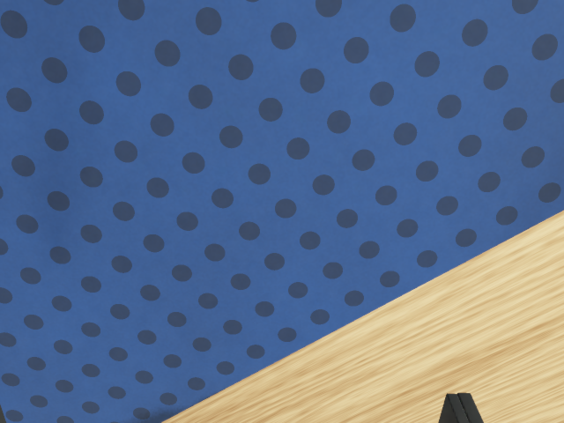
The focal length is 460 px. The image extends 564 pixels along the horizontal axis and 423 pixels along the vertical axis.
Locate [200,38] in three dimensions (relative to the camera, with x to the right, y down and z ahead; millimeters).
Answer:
(-16, -34, 89)

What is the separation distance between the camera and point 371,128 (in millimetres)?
98

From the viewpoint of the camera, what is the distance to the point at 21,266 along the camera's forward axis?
11.2 centimetres

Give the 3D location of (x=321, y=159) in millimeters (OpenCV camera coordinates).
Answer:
(9, -11, 101)

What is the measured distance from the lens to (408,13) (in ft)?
0.288

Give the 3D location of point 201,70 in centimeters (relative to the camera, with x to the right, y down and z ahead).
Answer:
(-1.6, -2.8, 9.2)

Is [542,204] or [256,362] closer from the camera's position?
[542,204]

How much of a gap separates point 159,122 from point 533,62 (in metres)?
0.077

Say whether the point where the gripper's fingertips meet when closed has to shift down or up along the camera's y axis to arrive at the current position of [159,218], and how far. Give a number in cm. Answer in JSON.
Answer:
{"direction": "up", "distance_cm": 4.3}

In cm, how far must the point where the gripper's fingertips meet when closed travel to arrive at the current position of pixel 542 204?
8.7

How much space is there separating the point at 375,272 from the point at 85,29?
0.083 metres

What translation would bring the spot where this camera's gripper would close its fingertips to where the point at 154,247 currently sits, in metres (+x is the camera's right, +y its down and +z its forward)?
(-0.017, -0.036, 0.008)

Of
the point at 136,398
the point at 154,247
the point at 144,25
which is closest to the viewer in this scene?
the point at 144,25

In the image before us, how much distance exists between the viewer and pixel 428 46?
0.296ft

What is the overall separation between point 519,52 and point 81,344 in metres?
0.125

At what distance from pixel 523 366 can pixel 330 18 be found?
1060 millimetres

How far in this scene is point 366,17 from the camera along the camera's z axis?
0.088m

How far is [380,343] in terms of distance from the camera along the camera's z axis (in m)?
0.923

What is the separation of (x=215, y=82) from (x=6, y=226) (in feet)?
0.198

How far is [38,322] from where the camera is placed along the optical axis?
0.392 feet

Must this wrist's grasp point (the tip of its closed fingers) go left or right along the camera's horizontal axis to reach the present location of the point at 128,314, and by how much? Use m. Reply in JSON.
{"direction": "left", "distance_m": 0.026}

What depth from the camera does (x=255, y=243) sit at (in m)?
0.110

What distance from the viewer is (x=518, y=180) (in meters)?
0.103

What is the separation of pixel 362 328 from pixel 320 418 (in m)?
0.264

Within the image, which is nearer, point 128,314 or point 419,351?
point 128,314

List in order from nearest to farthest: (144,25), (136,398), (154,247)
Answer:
1. (144,25)
2. (154,247)
3. (136,398)
